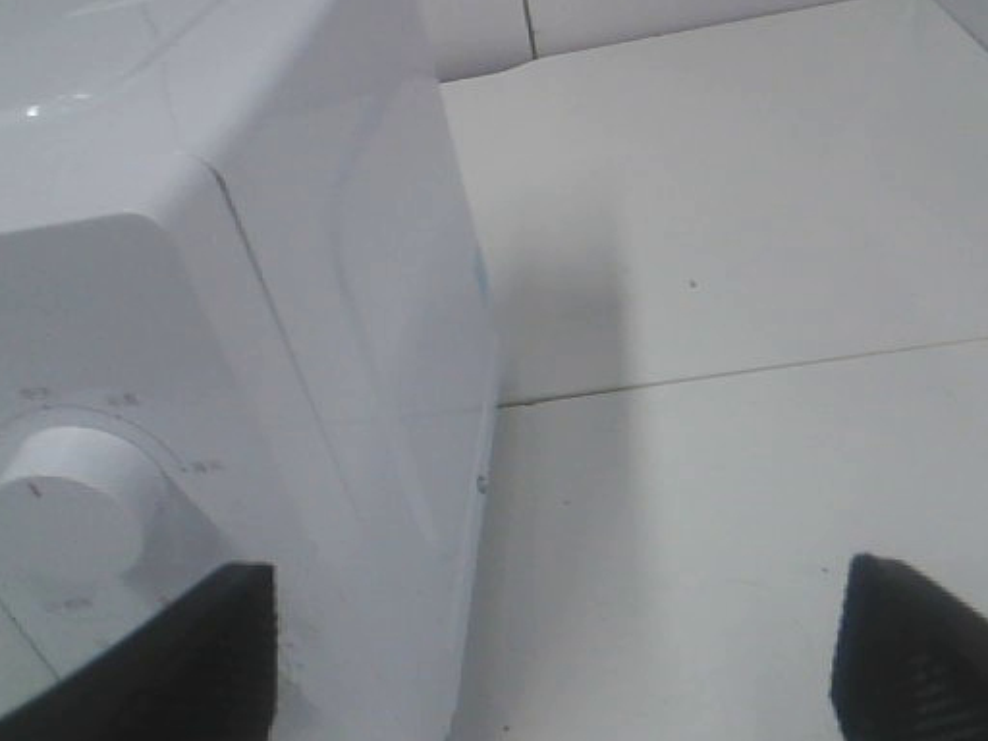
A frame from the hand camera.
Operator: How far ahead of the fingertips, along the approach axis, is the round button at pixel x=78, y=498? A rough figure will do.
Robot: approx. 4 in
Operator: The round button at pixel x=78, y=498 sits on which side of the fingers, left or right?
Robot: left
